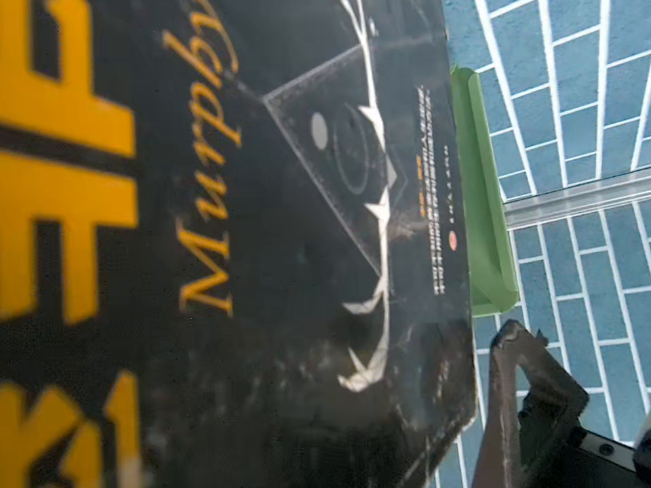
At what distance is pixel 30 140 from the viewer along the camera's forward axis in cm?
4.5

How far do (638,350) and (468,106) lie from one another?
1.539 ft

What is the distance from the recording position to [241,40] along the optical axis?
0.08 metres

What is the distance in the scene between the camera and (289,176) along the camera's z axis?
88mm

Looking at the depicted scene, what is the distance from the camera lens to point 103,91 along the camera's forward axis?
53 millimetres

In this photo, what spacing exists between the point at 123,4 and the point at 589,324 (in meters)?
0.76

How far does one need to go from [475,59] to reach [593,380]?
18.76 inches

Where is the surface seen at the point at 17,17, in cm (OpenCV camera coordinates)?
(-3.3, -2.2, 4.6)

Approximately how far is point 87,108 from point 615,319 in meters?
0.77

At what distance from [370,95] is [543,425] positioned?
0.482 feet

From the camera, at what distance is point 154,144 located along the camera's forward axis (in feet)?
0.19

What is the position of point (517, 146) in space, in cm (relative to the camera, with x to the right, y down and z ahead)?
(23.4, -11.1, 59.5)

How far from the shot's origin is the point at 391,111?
0.447 ft

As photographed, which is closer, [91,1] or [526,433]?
[91,1]

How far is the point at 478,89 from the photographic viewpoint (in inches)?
15.77

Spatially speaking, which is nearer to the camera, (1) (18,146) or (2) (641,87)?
(1) (18,146)

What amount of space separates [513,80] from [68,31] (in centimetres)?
48.9

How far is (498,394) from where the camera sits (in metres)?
0.15

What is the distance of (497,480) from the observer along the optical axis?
0.16 m

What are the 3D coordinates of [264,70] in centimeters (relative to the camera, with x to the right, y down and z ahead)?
(-1.1, -2.8, 8.0)

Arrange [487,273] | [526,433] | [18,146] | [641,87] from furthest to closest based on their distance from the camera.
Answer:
[641,87], [487,273], [526,433], [18,146]

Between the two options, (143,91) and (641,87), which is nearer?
(143,91)

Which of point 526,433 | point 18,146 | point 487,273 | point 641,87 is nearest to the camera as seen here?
point 18,146
